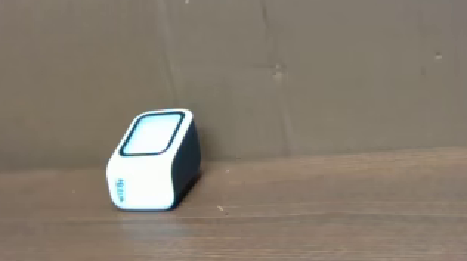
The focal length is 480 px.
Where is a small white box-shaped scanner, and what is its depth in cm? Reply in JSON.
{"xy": [152, 170], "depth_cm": 56.2}
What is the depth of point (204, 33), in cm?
62.7
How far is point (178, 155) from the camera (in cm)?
57.8
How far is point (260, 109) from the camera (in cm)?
65.2
